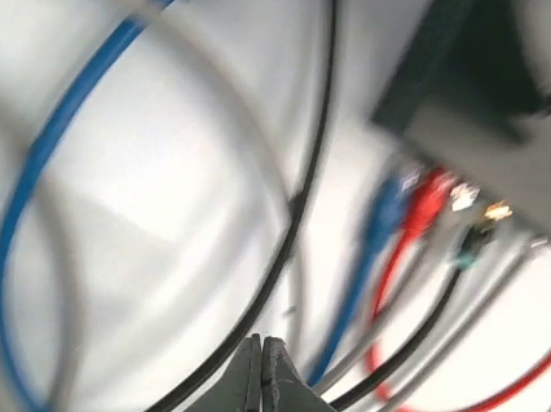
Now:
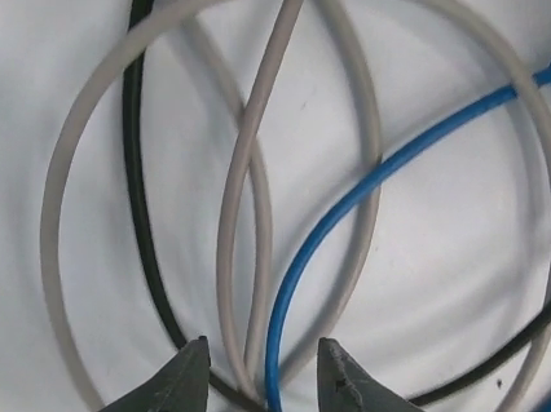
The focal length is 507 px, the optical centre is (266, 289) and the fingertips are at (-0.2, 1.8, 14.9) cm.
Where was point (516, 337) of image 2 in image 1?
[279, 265]
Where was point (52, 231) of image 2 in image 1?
out of view
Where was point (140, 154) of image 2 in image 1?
out of view
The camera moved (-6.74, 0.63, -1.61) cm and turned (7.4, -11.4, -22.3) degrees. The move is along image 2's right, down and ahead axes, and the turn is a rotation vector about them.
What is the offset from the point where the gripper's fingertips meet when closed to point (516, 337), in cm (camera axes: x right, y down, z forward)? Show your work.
In image 1: (279, 265)
Lens distortion: small
Corrected for the turn = (279, 265) rotated by (-7.4, 11.4, 22.3) degrees = (375, 356)
Shift in x = 375 - 516 = -141 px
Pixels from centre = 375 - 266 = 109 px
Depth = (focal length * move right - pixels from centre * move ahead) / shift = (507 * (-6.74) - 109 * (-1.61)) / (-141) = (-3417.18 - (-175.49)) / (-141) = -3241.69 / (-141) = 23.0 cm
Right of the camera = (x - centre x) * depth / focal length = (516 - 266) * 23.0 / 507 = 11.3 cm
Down from the camera = (y - centre y) * depth / focal length = (337 - 289) * 23.0 / 507 = 2.2 cm
From the fingertips = (right, down, depth) - fingertips = (11.3, 2.2, 23.0) - (-0.2, 1.8, 14.9) = (11.5, 0.4, 8.1) cm
Would closing now pinch that exact spot? no
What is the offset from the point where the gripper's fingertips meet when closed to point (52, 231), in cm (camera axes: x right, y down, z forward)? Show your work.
In image 1: out of view, so can't triangulate
Depth ≈ 18.9 cm
Right of the camera = (x - centre x) * depth / focal length = (52 - 266) * 18.9 / 507 = -8.0 cm
Down from the camera = (y - centre y) * depth / focal length = (231 - 289) * 18.9 / 507 = -2.2 cm
From the fingertips = (right, down, depth) - fingertips = (-8.0, -2.2, 18.9) - (-0.2, 1.8, 14.9) = (-7.8, -4.0, 4.0) cm
Would closing now pinch that exact spot? no
